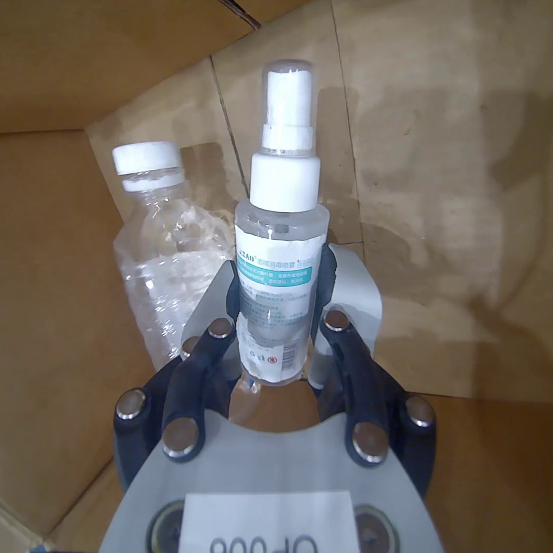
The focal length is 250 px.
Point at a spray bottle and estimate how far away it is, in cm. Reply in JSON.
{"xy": [282, 223], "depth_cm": 8.9}
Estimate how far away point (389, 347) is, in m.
0.156
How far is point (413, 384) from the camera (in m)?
0.161
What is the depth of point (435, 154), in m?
0.102
